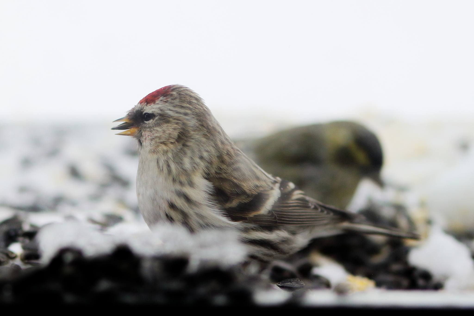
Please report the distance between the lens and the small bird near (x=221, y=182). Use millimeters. 256mm, roughly.
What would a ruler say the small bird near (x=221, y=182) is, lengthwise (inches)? 5.0in.
